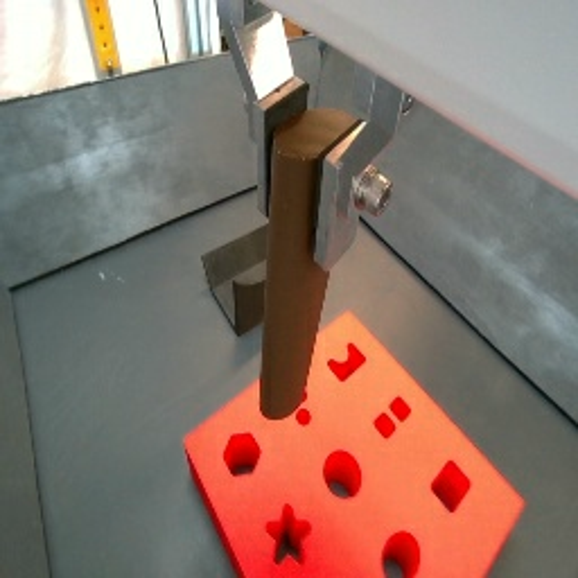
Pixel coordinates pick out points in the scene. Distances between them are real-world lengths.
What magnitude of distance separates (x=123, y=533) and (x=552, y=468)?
459 millimetres

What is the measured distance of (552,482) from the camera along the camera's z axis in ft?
1.25

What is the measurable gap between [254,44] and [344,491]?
335 mm

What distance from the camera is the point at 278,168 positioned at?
0.12m

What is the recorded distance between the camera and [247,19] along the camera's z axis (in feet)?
0.37

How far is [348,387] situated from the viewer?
382 mm

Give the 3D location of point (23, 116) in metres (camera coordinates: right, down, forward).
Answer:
(-0.387, -0.197, 0.524)

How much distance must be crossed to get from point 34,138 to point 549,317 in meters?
0.75

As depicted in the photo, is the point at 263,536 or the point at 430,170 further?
the point at 430,170

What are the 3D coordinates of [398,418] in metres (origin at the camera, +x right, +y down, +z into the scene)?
(0.127, 0.105, 0.387)

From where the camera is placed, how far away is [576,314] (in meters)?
0.44

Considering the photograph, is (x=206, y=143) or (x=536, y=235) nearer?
(x=536, y=235)

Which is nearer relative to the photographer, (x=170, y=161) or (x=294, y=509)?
(x=294, y=509)

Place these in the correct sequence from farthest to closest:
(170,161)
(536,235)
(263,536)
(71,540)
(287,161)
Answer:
(170,161)
(536,235)
(71,540)
(263,536)
(287,161)

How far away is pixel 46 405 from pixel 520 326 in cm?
60.3

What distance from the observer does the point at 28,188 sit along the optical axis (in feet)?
1.72

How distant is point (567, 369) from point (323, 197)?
472 millimetres

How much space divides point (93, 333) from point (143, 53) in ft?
1.45

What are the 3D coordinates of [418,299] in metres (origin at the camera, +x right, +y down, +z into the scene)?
(0.207, 0.009, 0.534)

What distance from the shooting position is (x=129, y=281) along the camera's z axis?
0.53 m

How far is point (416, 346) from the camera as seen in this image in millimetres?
482

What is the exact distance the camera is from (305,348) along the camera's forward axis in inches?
7.27

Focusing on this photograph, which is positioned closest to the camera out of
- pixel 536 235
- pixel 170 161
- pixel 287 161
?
pixel 287 161
